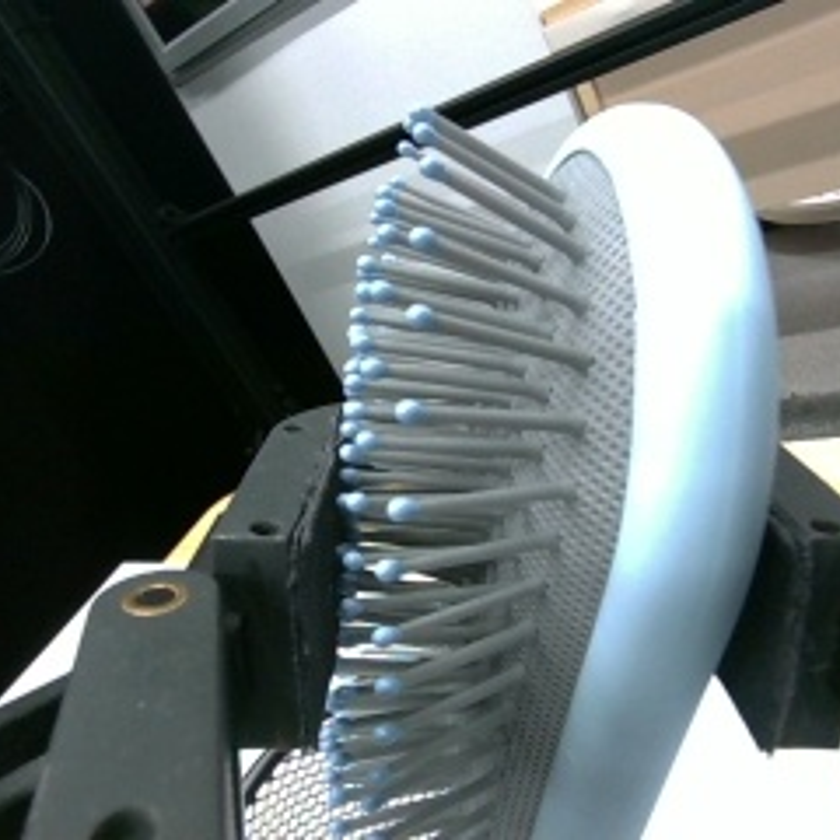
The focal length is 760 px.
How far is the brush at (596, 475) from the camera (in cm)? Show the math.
True span ≈ 4.5 cm
Edges: (346, 461), (769, 486)
Apparent span = sqrt((769 - 346)^2 + (486 - 461)^2) = 424 px
Distance = focal length * true span / apparent span = 760 * 4.5 / 424 = 8.1 cm
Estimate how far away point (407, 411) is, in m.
0.084
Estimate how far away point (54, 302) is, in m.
1.339
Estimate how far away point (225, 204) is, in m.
1.267
